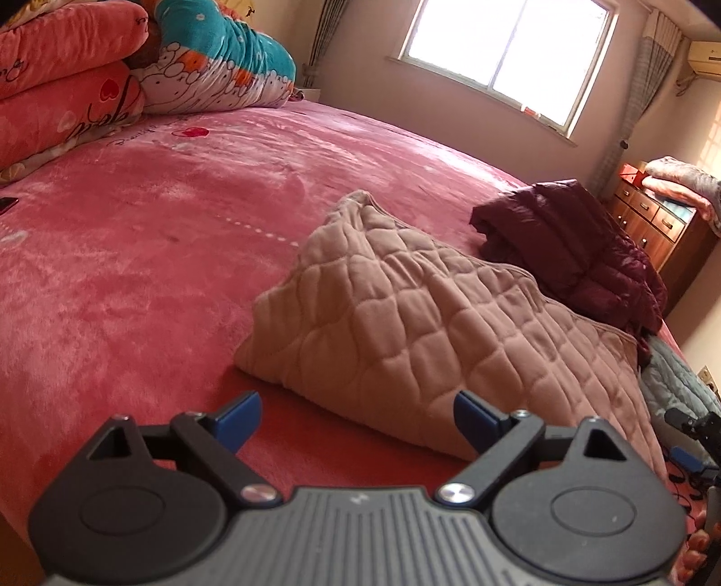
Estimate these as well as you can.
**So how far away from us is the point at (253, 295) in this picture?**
about 298 millimeters

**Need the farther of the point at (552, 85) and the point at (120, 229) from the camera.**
the point at (552, 85)

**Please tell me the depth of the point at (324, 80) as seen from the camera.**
about 1956 millimeters

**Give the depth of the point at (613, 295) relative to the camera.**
about 403 millimeters

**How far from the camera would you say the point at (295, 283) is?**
about 242 millimeters

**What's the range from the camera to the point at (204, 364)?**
about 224 millimeters

